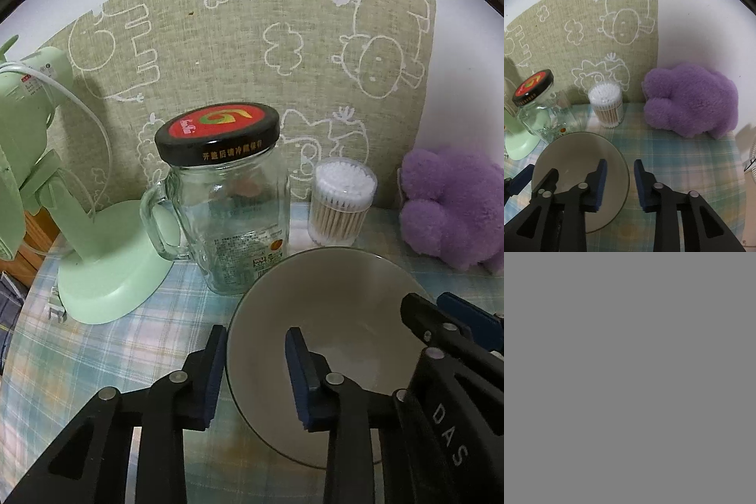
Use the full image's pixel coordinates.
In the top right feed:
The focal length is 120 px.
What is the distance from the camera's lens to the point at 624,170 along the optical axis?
0.117 metres

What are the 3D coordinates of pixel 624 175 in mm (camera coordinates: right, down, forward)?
(-5, 51, 115)

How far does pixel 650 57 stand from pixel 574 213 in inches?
9.51

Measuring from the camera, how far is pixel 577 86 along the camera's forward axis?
0.249 metres

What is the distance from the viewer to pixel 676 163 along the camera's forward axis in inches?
7.41

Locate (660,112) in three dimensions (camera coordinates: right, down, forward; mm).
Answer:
(51, -23, 196)

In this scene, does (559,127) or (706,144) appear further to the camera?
(706,144)

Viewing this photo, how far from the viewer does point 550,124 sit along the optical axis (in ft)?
0.480

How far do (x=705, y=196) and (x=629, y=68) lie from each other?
0.274 metres

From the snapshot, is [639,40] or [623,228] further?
[639,40]

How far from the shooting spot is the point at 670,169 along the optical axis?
182mm

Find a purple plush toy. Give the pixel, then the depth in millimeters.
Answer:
(691, 100), 175 millimeters

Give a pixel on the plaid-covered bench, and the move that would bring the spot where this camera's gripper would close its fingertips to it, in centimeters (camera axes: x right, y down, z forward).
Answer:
(679, 155), offset (9.8, 0.7, 7.0)

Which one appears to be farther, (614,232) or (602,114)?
(602,114)

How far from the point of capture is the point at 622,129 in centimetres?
23.2

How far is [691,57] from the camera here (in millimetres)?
184

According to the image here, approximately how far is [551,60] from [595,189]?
0.855 ft

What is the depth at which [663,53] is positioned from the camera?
18.7cm

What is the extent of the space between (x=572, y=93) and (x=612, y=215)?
0.890 feet
